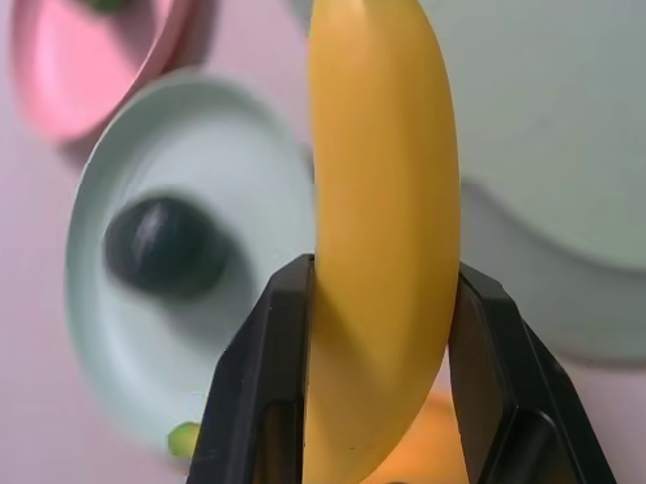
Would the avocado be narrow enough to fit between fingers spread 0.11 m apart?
Yes
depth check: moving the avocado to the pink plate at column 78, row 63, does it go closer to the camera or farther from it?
farther
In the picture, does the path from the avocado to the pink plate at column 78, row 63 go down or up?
up
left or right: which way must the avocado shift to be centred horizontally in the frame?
right
